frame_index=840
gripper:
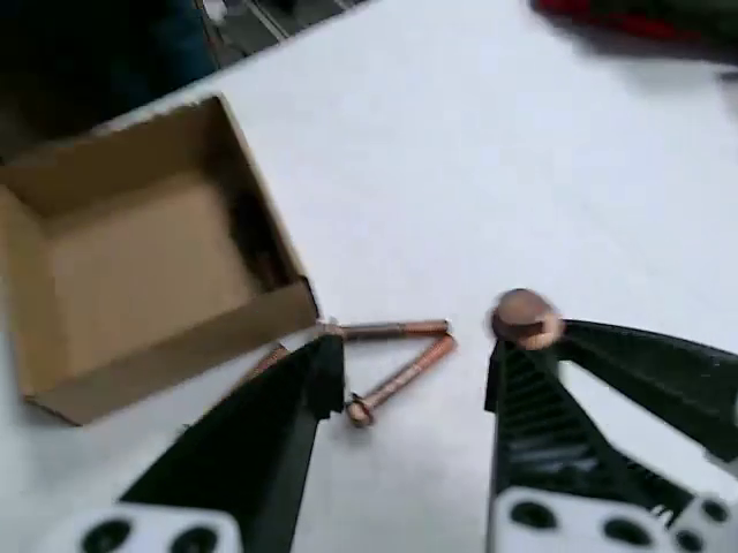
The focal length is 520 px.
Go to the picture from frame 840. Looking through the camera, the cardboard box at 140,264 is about 36.8 cm away.
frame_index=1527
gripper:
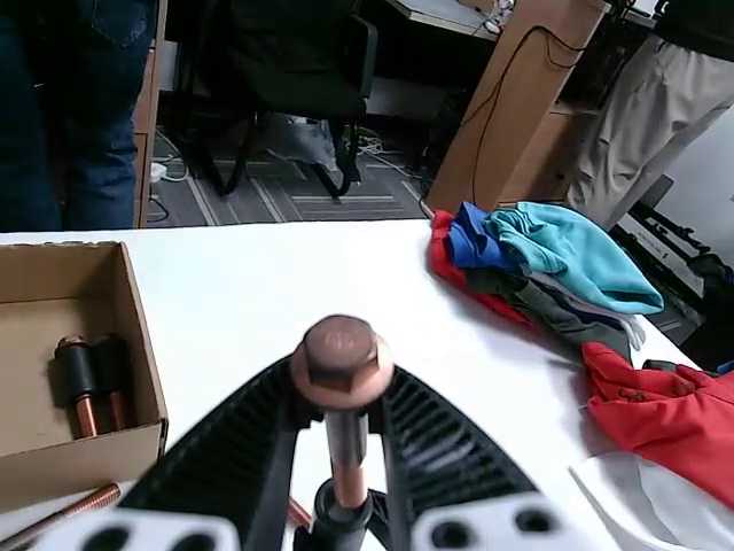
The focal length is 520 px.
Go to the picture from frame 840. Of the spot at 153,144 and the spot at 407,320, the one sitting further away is the spot at 153,144.
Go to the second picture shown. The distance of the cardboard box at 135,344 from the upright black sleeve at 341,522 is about 24.4 cm.
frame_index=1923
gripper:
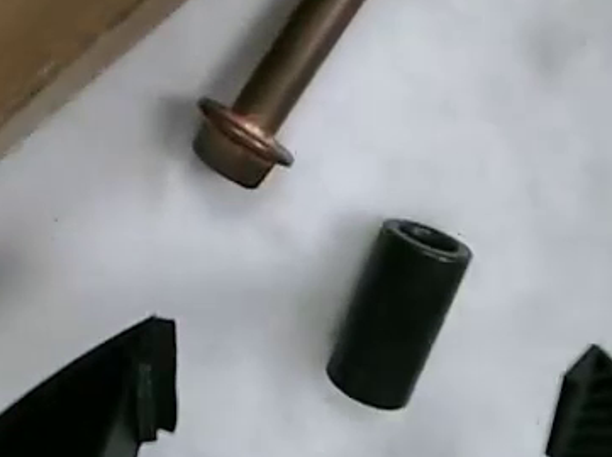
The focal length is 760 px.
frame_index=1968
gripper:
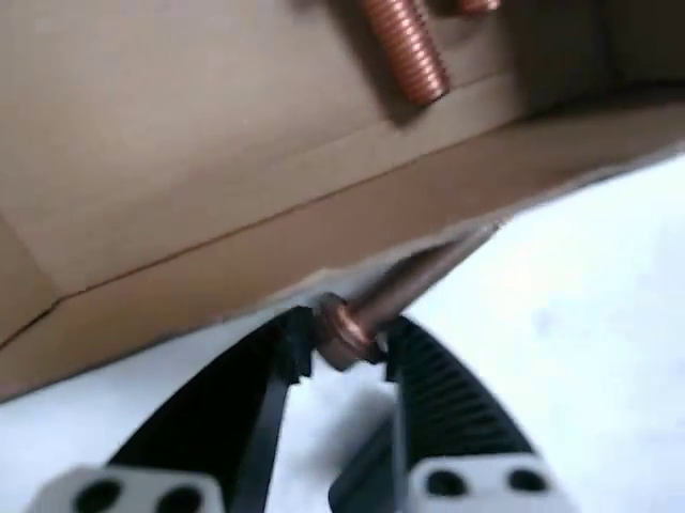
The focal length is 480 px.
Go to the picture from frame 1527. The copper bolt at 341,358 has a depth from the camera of 11.1 cm.
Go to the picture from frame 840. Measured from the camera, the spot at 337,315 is 33.5 cm away.
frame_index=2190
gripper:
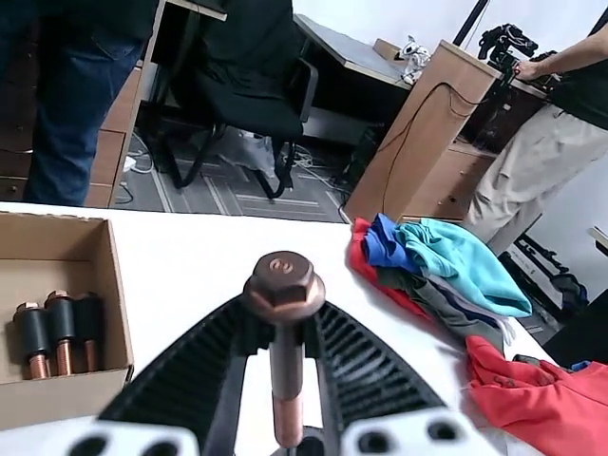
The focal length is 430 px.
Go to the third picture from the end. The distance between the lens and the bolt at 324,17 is 14.3 cm.
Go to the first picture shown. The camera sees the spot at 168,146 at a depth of 39.5 cm.
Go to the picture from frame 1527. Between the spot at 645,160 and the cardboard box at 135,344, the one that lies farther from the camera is the spot at 645,160.
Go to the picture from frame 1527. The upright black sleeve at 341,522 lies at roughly 16.7 cm from the camera.
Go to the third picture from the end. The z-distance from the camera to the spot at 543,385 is 17.7 cm.
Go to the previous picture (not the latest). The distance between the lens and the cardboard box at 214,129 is 12.0 cm.
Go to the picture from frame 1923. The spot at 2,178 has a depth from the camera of 15.8 cm.
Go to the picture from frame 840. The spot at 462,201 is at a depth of 37.3 cm.
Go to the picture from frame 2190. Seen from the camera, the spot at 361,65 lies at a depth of 182.9 cm.
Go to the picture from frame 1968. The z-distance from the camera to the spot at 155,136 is 11.9 cm.
